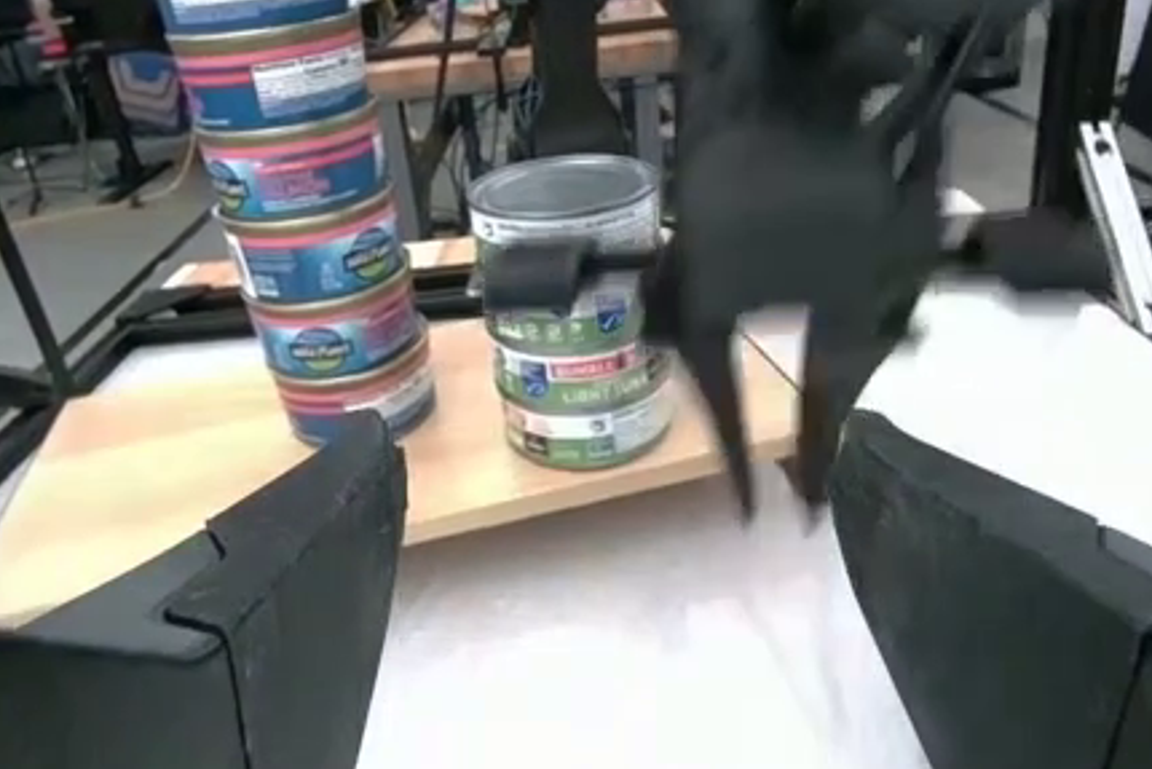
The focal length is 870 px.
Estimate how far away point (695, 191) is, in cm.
21.0
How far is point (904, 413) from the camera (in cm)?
49.7
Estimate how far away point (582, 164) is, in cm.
39.3
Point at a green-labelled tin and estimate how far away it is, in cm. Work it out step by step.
Location: (555, 384)
Opposite edges: (496, 381), (663, 377)
Size in pixels = √((663 − 496)² + (381 − 377)²) = 167 px
True size ≈ 7.6 cm
Distance from the camera = focal length × true size ÷ size in pixels = 870 × 7.6 ÷ 167 = 39.6 cm
